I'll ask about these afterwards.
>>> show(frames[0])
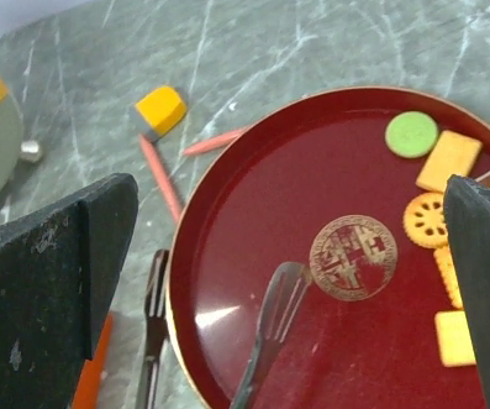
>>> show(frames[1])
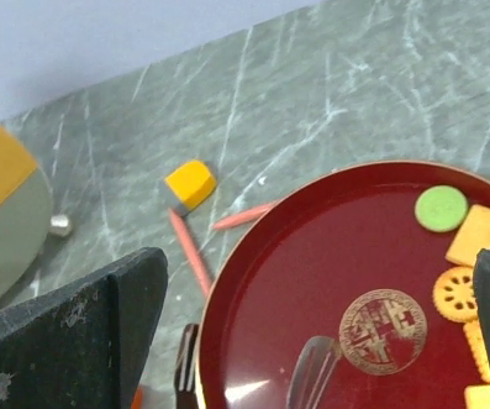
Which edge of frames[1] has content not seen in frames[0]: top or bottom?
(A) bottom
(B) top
(B) top
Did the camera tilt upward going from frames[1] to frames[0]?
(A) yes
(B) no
(B) no
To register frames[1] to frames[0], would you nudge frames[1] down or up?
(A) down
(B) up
(B) up
